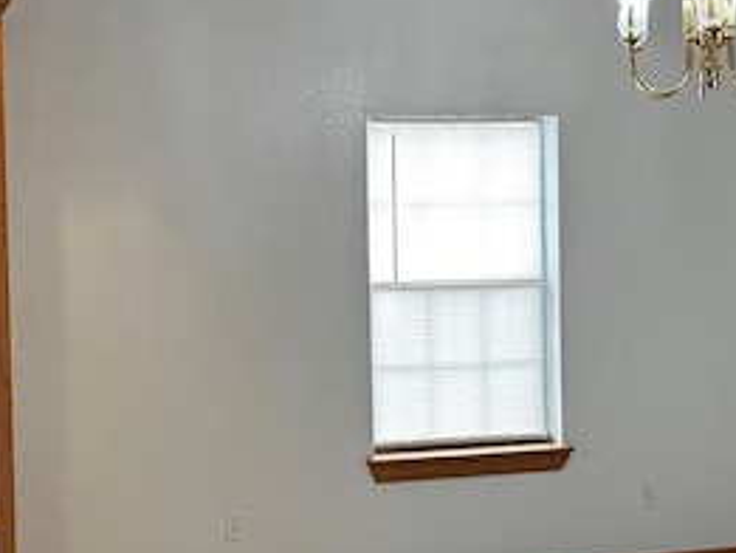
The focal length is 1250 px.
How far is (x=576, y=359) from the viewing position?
552cm

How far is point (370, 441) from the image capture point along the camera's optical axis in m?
5.18

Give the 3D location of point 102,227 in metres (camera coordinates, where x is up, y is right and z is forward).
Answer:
(0.19, -1.02, 4.75)

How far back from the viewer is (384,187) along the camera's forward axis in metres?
5.26

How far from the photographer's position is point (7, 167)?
445 cm

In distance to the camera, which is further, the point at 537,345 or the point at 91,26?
the point at 537,345

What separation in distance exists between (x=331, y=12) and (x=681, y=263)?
1.91 metres

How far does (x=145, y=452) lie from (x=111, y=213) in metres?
0.95

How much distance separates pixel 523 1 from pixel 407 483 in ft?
6.79

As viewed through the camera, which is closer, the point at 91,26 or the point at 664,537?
the point at 91,26

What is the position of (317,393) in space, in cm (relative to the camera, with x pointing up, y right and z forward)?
(-47, -21, 510)

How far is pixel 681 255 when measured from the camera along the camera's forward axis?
5.68 m

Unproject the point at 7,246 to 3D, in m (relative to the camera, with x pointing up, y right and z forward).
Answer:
(0.10, -1.25, 4.23)

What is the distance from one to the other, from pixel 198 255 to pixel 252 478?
921 mm

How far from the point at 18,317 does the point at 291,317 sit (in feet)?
3.59

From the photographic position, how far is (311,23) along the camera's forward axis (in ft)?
16.5

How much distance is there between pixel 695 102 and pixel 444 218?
1249mm

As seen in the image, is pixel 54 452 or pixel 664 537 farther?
pixel 664 537

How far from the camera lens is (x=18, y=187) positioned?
15.2ft

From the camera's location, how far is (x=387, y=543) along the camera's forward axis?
5.25 metres

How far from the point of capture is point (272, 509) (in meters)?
5.05
